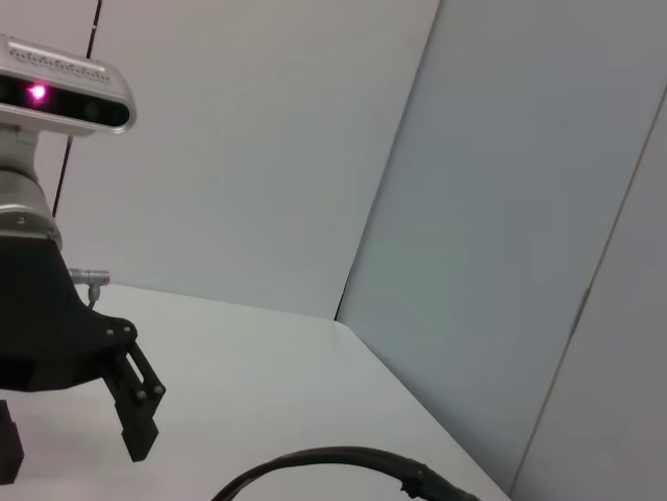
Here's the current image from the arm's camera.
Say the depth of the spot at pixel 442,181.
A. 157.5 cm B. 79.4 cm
B. 79.4 cm
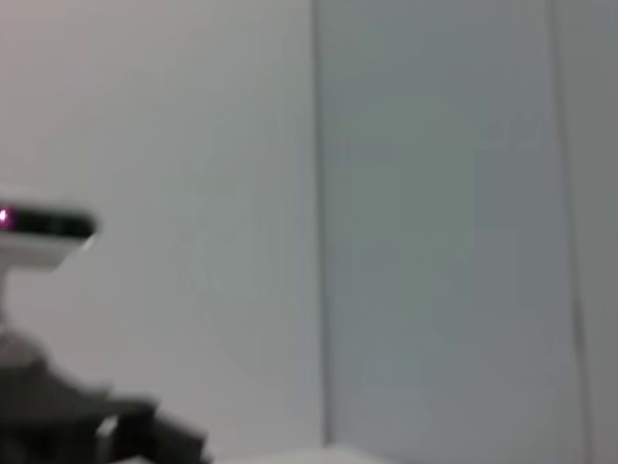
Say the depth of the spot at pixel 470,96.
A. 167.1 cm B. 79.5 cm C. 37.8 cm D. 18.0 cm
B. 79.5 cm
